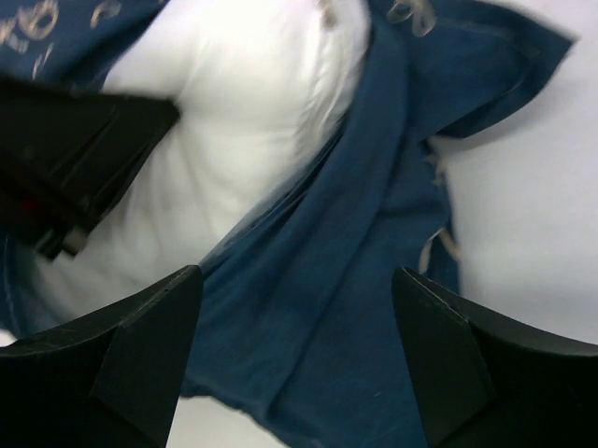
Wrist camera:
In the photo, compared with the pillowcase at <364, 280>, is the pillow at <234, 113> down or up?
Up
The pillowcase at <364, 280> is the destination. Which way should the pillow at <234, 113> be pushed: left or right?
Right
